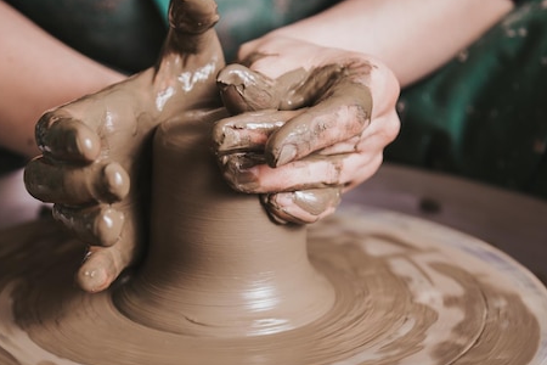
To pick up the conical clay form, how wide is it across? 115 mm.
From the camera, how far is the conical clay form? 660 mm.
